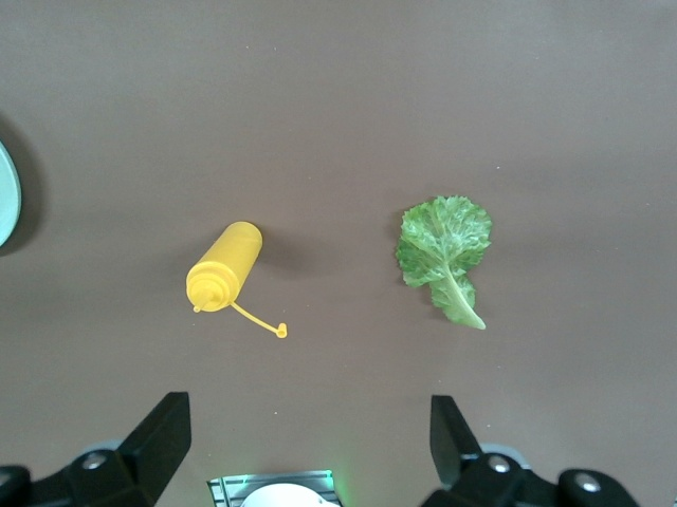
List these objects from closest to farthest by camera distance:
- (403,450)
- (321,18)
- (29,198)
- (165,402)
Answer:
(165,402) → (321,18) → (29,198) → (403,450)

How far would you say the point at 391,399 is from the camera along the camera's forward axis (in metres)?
0.592

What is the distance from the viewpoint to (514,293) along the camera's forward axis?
1.747ft

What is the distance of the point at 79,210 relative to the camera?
0.480m

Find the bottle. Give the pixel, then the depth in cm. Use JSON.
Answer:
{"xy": [224, 267], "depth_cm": 36.5}

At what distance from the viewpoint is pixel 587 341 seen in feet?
1.846

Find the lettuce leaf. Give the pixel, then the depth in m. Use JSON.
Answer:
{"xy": [444, 247], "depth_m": 0.484}

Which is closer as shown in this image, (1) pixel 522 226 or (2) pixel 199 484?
(1) pixel 522 226

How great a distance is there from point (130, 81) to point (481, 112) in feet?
1.244

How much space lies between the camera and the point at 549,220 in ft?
1.629

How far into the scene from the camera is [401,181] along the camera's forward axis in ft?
1.559

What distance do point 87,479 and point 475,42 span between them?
0.471 metres

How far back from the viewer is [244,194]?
47.7cm

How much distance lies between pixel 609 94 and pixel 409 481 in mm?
607

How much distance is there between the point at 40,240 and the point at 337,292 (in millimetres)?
368

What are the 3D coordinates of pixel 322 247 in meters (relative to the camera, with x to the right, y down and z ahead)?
(-0.023, -0.009, 0.503)

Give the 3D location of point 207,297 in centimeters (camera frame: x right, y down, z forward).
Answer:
(-11.5, 3.6, 35.3)

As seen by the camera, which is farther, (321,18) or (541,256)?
(541,256)

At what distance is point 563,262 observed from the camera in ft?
1.697
